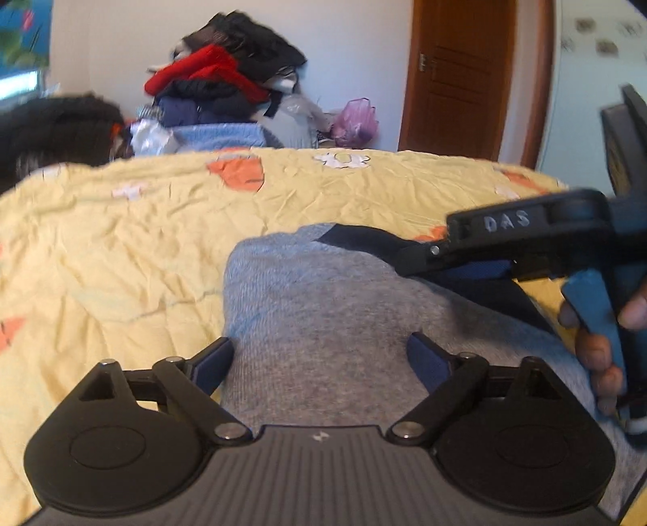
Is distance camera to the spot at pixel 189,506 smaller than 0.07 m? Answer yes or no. yes
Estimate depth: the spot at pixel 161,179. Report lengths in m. 0.384
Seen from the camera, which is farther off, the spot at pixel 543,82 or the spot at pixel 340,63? spot at pixel 340,63
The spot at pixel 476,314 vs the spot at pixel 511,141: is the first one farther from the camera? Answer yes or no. no
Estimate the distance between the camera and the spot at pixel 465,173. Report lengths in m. 0.503
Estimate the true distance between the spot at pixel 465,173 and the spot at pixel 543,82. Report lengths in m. 1.021
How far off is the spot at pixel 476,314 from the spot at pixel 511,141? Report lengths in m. 2.564
